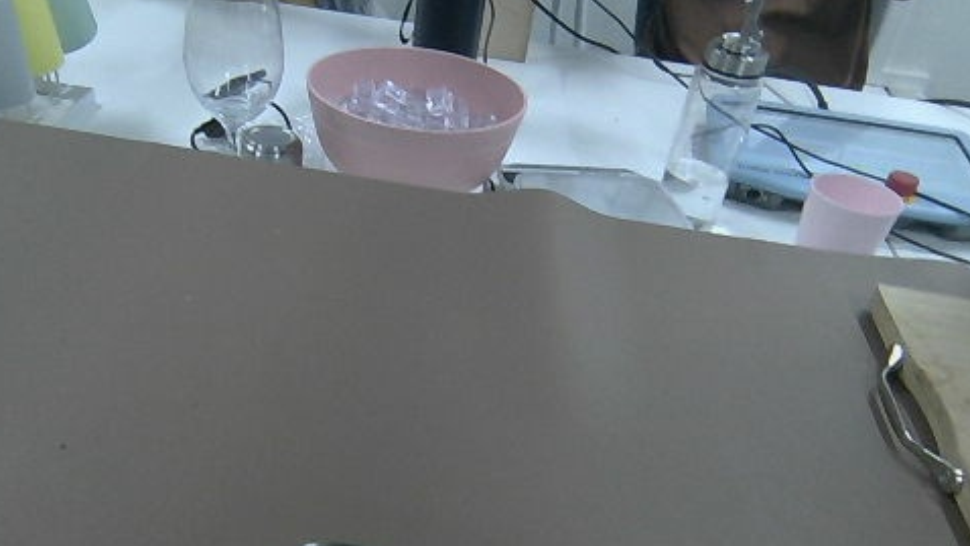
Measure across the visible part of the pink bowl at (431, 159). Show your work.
Actual size ~ 17.5 cm
Opposite edges: (308, 98), (514, 132)
Size in pixels = sqrt((514 - 308)**2 + (132 - 98)**2) = 209 px
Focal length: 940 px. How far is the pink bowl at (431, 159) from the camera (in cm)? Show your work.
Depth = focal length * actual size / size in pixels = 940 * 17.5 / 209 = 78.7 cm
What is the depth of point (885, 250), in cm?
89.3
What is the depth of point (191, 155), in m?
0.671
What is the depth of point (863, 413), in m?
0.512
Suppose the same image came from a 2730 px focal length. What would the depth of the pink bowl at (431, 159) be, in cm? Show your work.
Depth = focal length * actual size / size in pixels = 2730 * 17.5 / 209 = 228.6 cm
